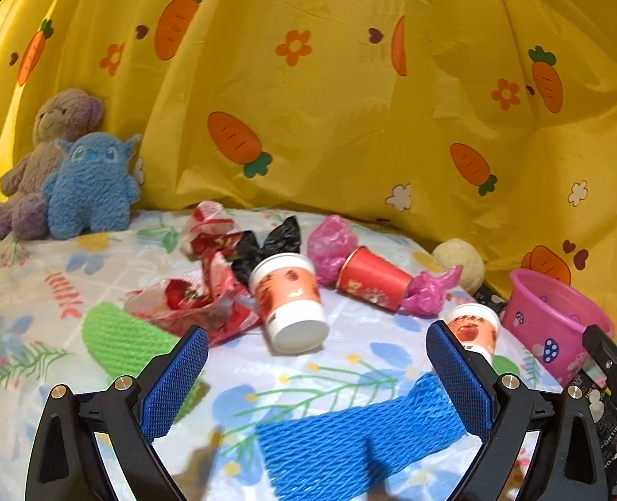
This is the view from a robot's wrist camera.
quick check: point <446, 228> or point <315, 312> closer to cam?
Point <315, 312>
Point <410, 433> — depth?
0.16 m
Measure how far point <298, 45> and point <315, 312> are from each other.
0.49 m
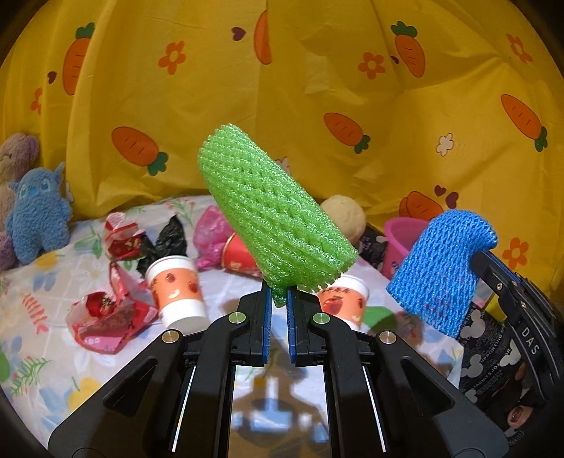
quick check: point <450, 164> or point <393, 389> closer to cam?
Point <393, 389>
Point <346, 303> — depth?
0.22 m
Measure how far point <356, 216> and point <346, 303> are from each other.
0.35 m
